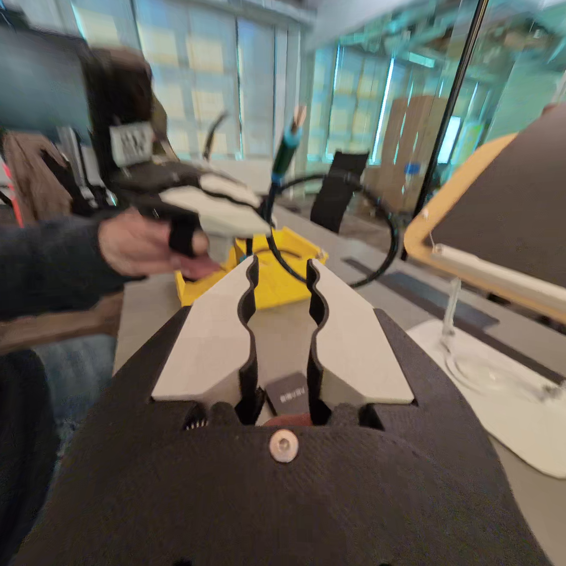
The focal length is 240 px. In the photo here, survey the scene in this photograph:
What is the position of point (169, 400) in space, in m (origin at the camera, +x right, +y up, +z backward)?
(-0.030, -0.031, -0.062)

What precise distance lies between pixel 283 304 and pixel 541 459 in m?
0.404

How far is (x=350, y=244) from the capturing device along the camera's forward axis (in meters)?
0.864

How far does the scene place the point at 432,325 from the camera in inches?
18.19

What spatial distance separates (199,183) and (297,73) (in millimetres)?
5585

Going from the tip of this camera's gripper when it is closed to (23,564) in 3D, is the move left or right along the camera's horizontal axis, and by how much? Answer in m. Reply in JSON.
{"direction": "left", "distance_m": 0.042}

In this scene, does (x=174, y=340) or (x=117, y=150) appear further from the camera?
(x=117, y=150)

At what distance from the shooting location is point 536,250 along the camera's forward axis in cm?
27.0

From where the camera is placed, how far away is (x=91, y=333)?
1.395 meters

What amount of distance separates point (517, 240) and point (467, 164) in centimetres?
17.3

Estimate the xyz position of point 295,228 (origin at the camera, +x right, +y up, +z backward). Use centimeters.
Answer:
(5.2, 23.0, -101.0)

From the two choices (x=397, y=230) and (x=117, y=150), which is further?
(x=117, y=150)

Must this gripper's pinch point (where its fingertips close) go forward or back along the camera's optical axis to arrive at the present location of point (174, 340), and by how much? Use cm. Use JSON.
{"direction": "back", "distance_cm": 7.4}

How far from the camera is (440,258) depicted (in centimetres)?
32.5

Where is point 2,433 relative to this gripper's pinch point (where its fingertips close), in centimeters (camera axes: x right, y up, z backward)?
(-27.5, -16.2, -8.0)

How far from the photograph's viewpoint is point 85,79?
0.563ft

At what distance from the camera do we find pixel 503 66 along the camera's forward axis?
3.320 m

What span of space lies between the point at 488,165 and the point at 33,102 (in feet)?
12.674

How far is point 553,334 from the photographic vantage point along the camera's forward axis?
0.457m

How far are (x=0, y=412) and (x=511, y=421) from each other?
0.585 metres

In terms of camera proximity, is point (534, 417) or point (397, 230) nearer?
point (397, 230)

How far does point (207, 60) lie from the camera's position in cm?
394.0

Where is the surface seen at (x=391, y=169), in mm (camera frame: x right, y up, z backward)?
(1681, 1754, -3675)

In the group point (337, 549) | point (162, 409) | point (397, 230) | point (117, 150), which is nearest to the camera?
point (337, 549)

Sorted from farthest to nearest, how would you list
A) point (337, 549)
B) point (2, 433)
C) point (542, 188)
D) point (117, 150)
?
point (542, 188) > point (2, 433) > point (117, 150) > point (337, 549)

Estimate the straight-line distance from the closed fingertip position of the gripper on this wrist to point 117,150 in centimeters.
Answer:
18.0

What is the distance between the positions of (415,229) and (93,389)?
0.540m
